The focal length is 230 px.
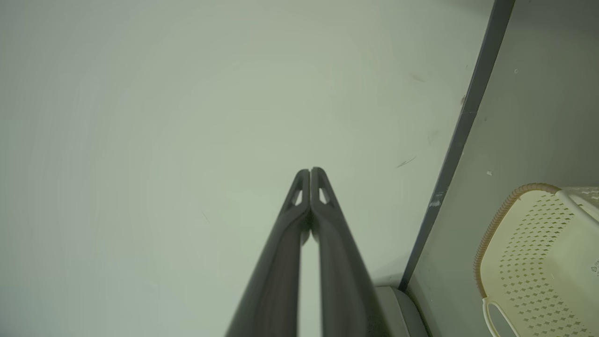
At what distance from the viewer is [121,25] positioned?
0.393m

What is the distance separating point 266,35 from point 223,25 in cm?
7.9

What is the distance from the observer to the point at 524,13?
40.2cm

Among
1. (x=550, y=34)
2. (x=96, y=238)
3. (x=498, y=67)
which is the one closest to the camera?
(x=550, y=34)

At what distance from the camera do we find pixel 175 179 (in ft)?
1.872

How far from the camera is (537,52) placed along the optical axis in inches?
15.37

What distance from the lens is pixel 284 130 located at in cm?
55.2

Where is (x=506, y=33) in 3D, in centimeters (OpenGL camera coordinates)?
(41.7, 26.7, -44.5)

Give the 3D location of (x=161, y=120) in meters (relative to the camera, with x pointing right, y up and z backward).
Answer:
(-0.295, 0.098, -0.493)

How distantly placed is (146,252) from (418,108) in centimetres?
85.5

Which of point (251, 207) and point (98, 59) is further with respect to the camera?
point (251, 207)

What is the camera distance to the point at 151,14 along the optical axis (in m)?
0.391

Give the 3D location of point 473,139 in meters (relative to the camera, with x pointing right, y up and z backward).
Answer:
(0.442, 0.068, -0.577)

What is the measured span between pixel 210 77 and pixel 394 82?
0.409m

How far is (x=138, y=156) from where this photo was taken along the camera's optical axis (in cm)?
52.6

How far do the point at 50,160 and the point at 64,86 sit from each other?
0.186 metres

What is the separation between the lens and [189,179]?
22.65 inches

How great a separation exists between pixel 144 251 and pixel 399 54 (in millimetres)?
854

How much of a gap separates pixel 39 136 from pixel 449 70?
0.917 m

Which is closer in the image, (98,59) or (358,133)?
(98,59)

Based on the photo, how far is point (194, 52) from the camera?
43.9 centimetres

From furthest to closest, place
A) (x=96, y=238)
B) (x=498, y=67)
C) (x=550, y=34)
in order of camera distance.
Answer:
(x=96, y=238) > (x=498, y=67) > (x=550, y=34)

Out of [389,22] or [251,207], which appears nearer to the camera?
[389,22]
